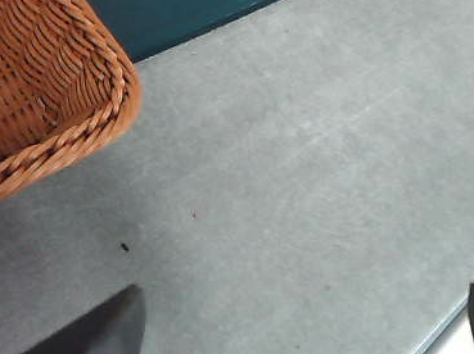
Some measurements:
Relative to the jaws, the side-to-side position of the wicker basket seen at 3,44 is 17.3 centimetres left.
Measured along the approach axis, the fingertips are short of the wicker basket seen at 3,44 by 22.6 centimetres.
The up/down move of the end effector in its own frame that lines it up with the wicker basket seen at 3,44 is 1.6 centimetres up.
